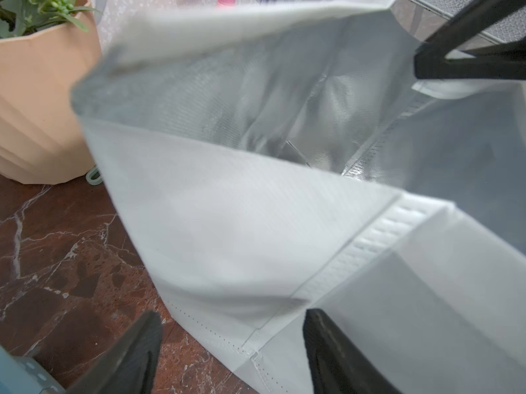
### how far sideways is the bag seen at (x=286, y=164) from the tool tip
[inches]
Roughly 0.5 in right.

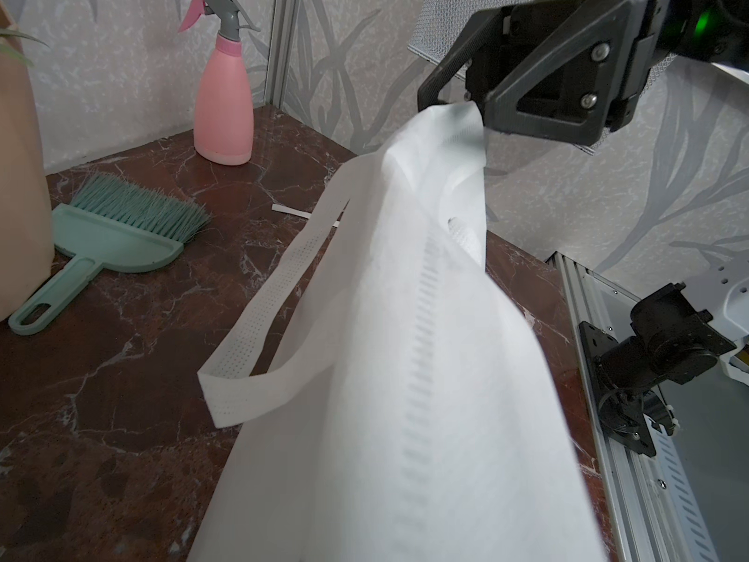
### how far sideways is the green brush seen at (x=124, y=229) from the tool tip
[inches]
Roughly 10.1 in left.

